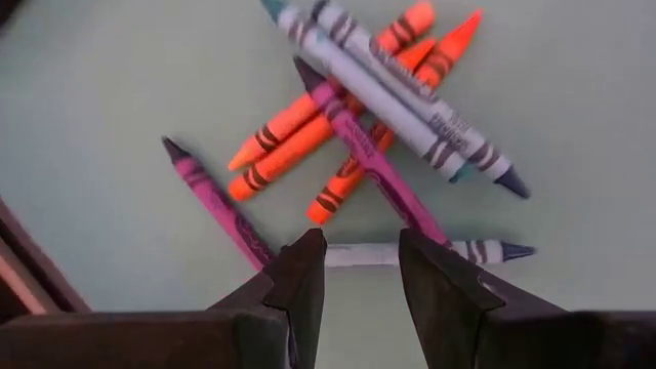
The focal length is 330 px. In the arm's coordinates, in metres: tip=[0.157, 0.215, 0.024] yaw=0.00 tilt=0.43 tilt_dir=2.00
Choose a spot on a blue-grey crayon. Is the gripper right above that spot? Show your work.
Blue-grey crayon: at (482, 250)
Going straight down, the gripper lands at: (366, 238)
Offset right in the picture ≈ 0.041 m
Offset up in the picture ≈ -0.003 m
Picture right, in the arm's axes = (cos(yaw), sin(yaw)) = (cos(0.00), sin(0.00)) = (1.000, 0.000)
Picture up, in the arm's axes = (-sin(yaw), cos(yaw)) = (0.000, 1.000)
Move = offset right · picture right + offset up · picture up = 0.041 · (1.000, 0.000) + (-0.003) · (0.000, 1.000) = (0.041, -0.003) m
New position = tip + move = (0.157, 0.215) + (0.041, -0.003) = (0.198, 0.212) m
Distance to move = √(0.041² + (-0.003)²) = 0.041 m
Lined up (within 0.02 m)? 0.041 ≥ 0.02, so no
